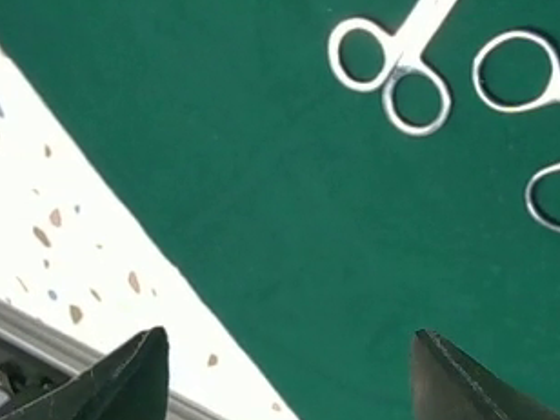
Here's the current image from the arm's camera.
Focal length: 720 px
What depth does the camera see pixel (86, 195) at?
45.1 cm
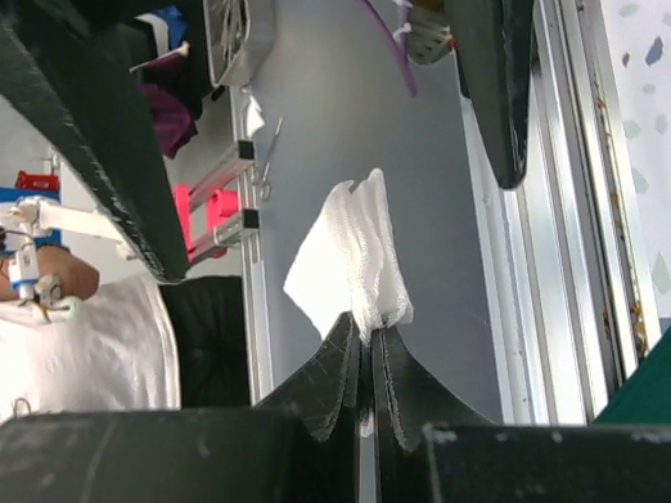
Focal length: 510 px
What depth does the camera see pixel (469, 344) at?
41.2 cm
